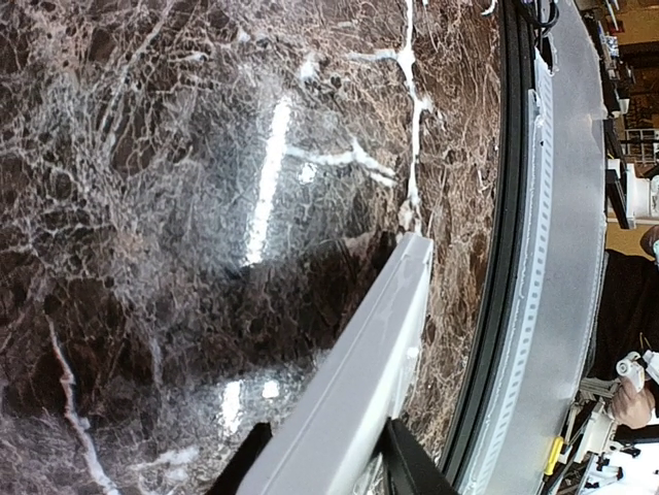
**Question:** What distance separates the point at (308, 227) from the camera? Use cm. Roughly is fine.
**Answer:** It's 14 cm away.

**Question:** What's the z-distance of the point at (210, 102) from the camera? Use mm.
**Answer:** Somewhere near 111 mm.

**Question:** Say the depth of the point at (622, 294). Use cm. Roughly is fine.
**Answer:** I'd say 71 cm.

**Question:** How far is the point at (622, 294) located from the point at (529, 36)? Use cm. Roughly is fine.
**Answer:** Roughly 82 cm.

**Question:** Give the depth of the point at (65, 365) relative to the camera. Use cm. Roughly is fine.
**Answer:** That's 9 cm.

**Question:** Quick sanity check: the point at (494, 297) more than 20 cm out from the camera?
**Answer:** Yes.

